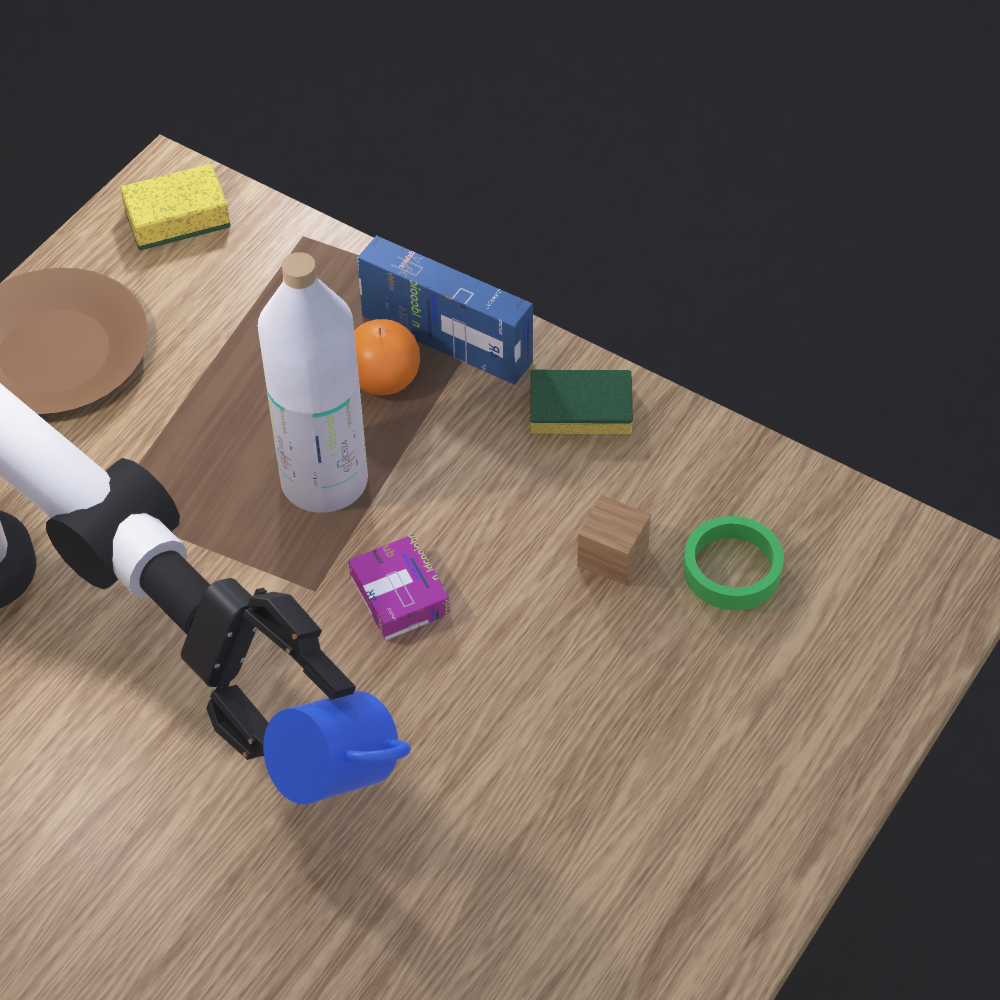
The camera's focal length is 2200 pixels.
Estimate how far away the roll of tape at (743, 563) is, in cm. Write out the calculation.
True size ~ 9.4 cm
Opposite edges: (684, 555), (781, 569)
Size in the image = sqrt((781 - 684)**2 + (569 - 555)**2) = 98 px
Depth = focal length * true size / size in the image = 2200 * 9.4 / 98 = 211.0 cm
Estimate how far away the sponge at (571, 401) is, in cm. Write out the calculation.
True size ~ 10.3 cm
Opposite edges: (530, 401), (631, 401)
Size in the image = 631 - 530 = 101 px
Depth = focal length * true size / size in the image = 2200 * 10.3 / 101 = 224.4 cm
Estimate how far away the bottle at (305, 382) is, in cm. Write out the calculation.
True size ~ 8.6 cm
Opposite edges: (267, 387), (358, 376)
Size in the image = sqrt((358 - 267)**2 + (387 - 376)**2) = 92 px
Depth = focal length * true size / size in the image = 2200 * 8.6 / 92 = 205.7 cm
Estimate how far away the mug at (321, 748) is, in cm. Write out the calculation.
True size ~ 11.1 cm
Opposite edges: (266, 766), (395, 726)
Size in the image = sqrt((395 - 266)**2 + (766 - 726)**2) = 135 px
Depth = focal length * true size / size in the image = 2200 * 11.1 / 135 = 180.9 cm
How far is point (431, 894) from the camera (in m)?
1.935
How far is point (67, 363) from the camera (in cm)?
230.6
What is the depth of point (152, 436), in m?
2.251
